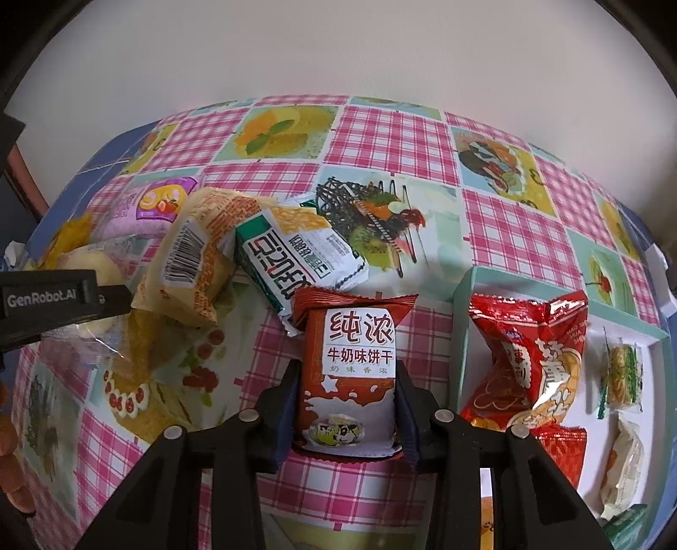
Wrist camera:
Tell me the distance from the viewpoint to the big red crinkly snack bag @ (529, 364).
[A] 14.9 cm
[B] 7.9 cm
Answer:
[B]
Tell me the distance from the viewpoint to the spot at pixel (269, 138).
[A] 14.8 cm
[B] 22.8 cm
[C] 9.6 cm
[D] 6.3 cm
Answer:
[B]
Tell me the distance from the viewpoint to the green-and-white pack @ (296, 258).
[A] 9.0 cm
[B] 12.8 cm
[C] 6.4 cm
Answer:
[B]
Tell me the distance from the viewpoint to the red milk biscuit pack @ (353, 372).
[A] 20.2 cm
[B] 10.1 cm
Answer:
[B]
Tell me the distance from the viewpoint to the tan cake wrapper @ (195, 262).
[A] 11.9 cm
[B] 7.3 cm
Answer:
[A]
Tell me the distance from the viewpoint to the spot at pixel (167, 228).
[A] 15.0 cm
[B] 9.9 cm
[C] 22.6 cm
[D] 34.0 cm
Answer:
[A]
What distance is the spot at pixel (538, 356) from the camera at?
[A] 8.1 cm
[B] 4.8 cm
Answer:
[A]
